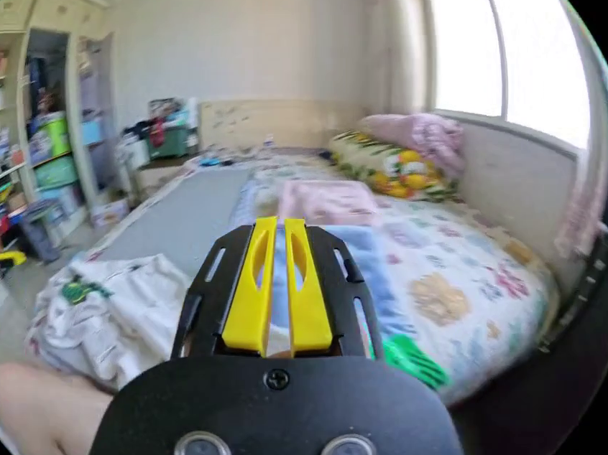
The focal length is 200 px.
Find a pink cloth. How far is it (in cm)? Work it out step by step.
Location: (323, 203)
Endpoints: (280, 202), (375, 203)
Size in pixels = √((375 - 280)² + (203 - 202)²) = 95 px
Physical size ≈ 43.0 cm
Depth = focal length × physical size / size in pixels = 200 × 43.0 / 95 = 90.5 cm
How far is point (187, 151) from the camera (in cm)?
247.1
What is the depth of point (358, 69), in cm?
231.5
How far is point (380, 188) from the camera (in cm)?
136.1
